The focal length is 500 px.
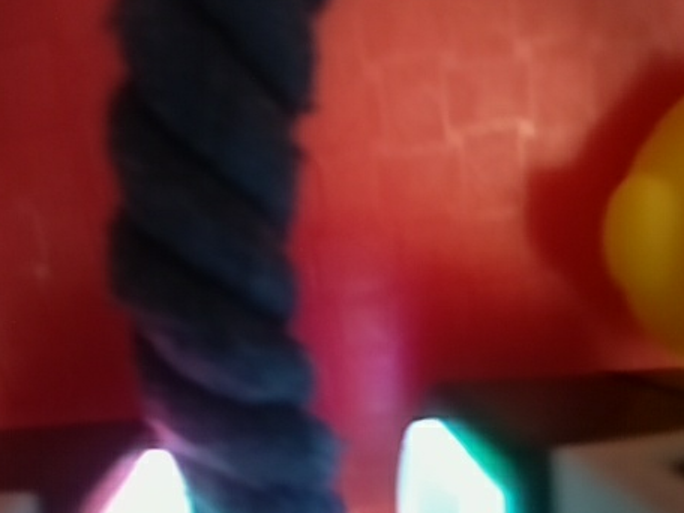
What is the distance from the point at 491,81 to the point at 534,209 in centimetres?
1.7

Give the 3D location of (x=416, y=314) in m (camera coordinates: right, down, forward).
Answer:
(0.010, 0.008, 0.068)

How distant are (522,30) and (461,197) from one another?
21 millimetres

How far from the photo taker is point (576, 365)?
0.237 feet

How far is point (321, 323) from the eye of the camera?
0.07 m

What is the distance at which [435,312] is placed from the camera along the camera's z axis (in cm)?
6.8

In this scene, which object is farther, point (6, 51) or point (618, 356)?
point (618, 356)

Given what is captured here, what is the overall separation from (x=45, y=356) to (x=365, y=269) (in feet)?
0.15

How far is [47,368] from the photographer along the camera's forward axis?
65mm

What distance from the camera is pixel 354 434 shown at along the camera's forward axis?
72mm

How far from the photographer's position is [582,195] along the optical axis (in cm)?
6.5

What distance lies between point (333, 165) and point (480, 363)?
1.36 inches

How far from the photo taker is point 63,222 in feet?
0.19

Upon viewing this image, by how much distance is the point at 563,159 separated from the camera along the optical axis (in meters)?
0.06

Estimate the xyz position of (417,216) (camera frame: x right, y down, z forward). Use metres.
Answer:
(0.010, -0.005, 0.064)
